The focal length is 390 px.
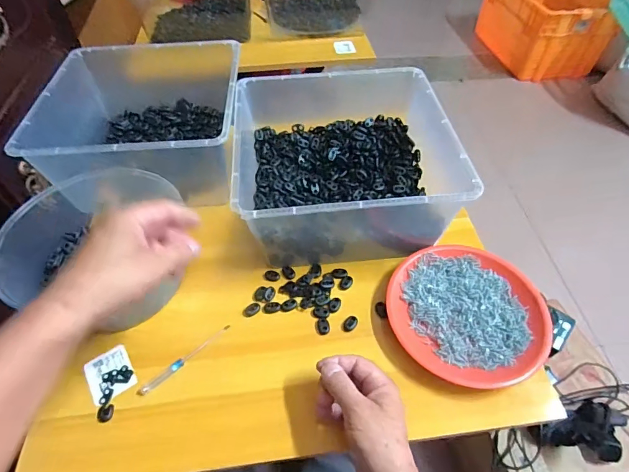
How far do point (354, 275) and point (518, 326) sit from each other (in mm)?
215

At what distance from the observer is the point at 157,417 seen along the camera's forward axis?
0.451 m

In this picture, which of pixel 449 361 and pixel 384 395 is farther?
pixel 449 361

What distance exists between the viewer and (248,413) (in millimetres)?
454

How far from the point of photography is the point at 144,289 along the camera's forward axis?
321mm

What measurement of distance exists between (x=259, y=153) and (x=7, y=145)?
34.6 centimetres

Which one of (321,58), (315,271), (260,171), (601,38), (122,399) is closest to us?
(122,399)

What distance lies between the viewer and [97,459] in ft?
1.378

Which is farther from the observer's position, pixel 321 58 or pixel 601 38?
pixel 601 38

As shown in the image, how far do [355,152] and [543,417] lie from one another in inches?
17.76

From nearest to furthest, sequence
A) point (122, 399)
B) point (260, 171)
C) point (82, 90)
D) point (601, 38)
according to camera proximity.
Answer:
1. point (122, 399)
2. point (260, 171)
3. point (82, 90)
4. point (601, 38)

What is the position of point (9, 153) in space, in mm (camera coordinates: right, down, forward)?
(-409, -111, 530)

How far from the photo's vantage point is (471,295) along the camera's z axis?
0.519 m

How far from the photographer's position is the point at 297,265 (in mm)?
574

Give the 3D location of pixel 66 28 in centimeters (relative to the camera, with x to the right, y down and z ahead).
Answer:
(-45.5, -38.2, 72.6)

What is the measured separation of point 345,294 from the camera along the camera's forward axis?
540mm

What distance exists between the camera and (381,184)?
0.617m

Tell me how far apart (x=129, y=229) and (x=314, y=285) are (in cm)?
28.1

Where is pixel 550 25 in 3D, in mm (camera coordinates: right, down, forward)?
(993, -886, 1658)

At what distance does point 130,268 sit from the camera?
0.314 m

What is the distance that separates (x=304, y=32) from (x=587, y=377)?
1.014 meters

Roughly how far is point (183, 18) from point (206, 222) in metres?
0.759

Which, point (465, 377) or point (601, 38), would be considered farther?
point (601, 38)
